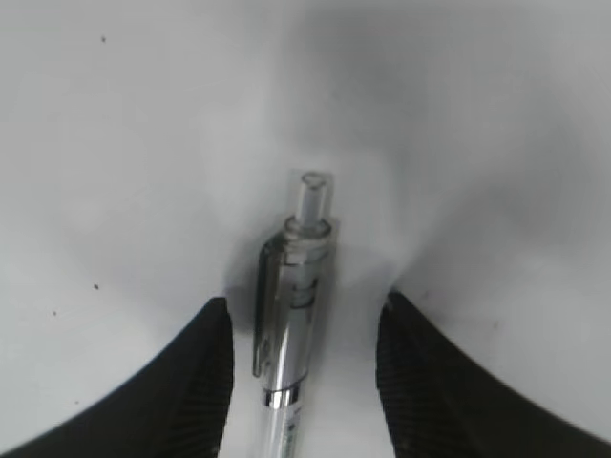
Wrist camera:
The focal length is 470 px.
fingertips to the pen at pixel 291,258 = 2.3 cm
